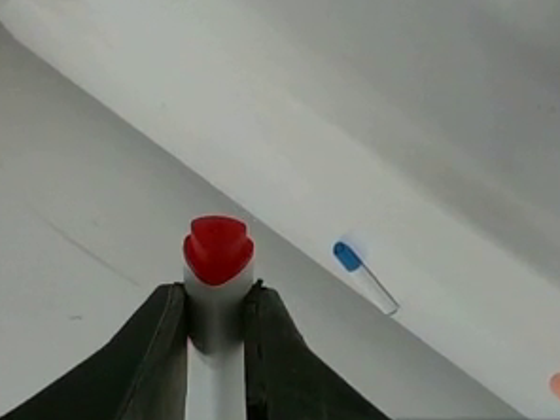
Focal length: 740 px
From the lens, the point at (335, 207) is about 51.9 cm away.
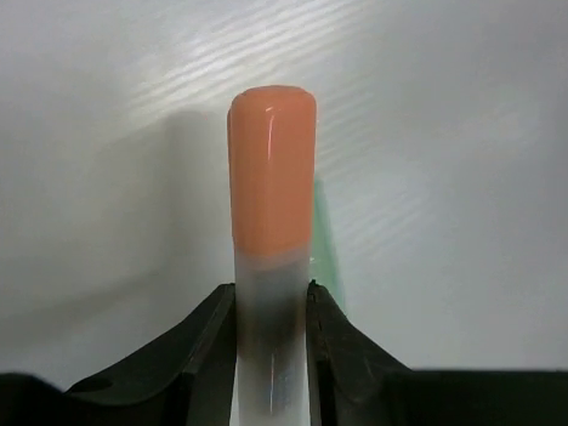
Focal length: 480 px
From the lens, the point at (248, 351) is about 13.4 cm away.
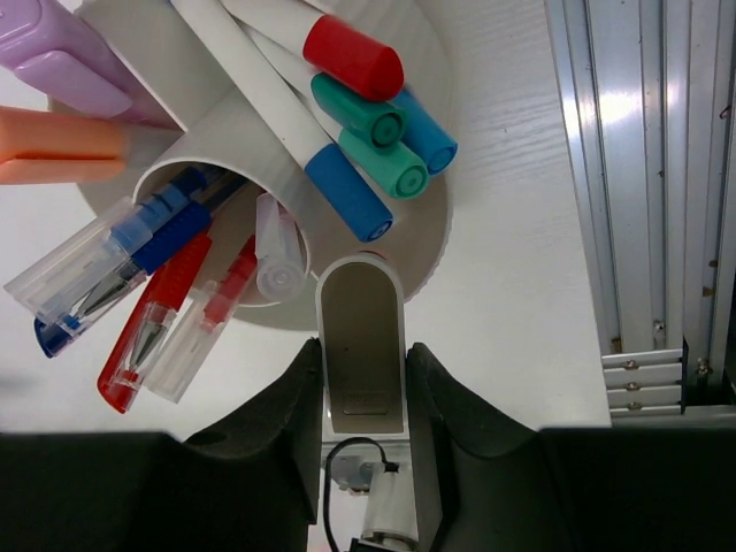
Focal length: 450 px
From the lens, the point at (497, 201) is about 25.8 cm away.
